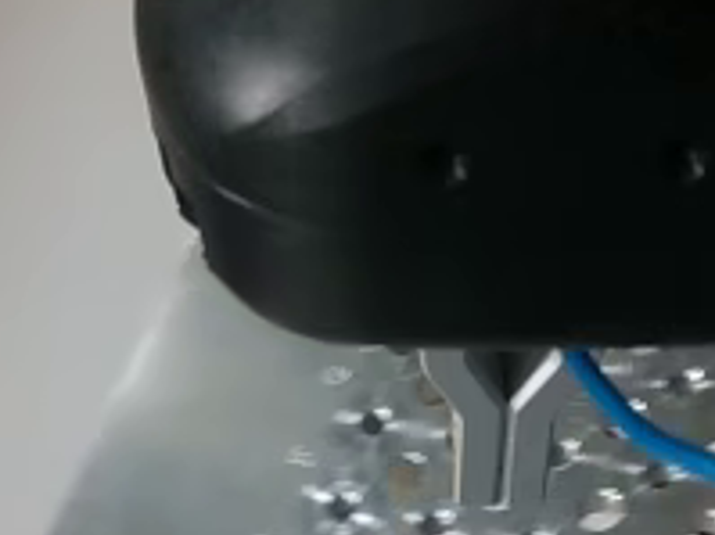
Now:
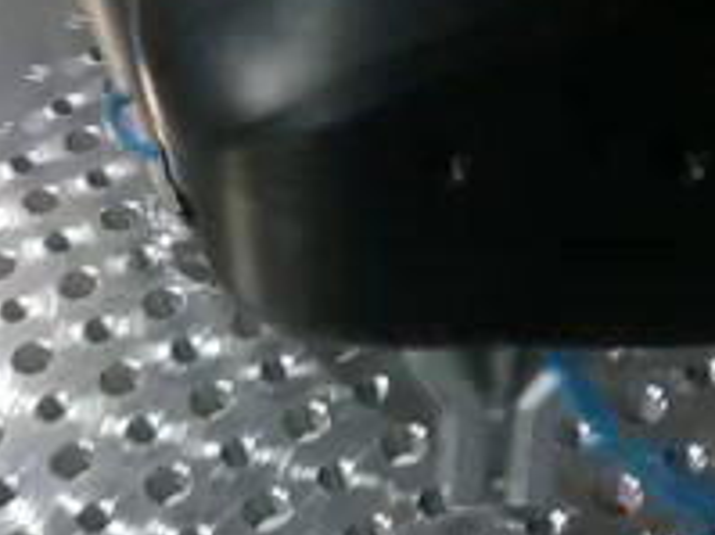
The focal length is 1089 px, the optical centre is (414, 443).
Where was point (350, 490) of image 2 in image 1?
out of view
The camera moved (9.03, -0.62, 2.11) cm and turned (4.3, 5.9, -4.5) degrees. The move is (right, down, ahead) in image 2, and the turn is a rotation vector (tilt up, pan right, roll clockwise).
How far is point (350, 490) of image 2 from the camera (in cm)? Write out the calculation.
In image 1: out of view, so can't triangulate
Estimated depth ≈ 20.0 cm
